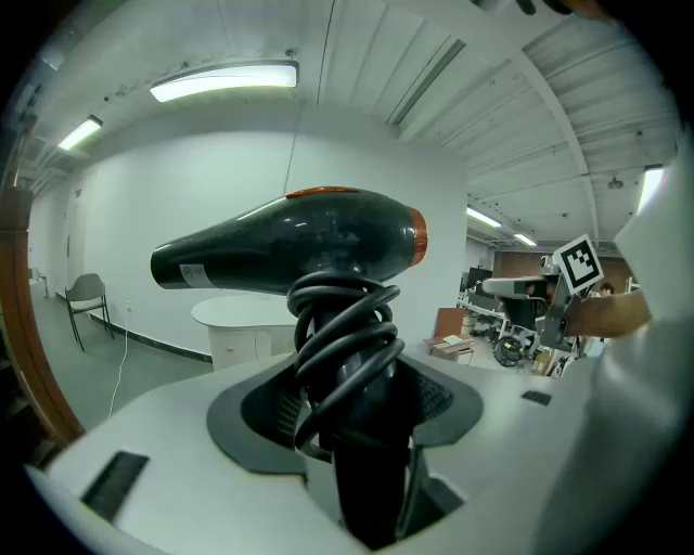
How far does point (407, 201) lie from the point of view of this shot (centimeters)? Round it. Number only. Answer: 144
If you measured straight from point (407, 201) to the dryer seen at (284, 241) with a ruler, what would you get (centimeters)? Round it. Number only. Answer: 163
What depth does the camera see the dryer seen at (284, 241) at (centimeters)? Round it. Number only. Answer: 11
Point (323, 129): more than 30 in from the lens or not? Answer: Yep
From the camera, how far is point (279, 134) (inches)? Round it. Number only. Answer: 43
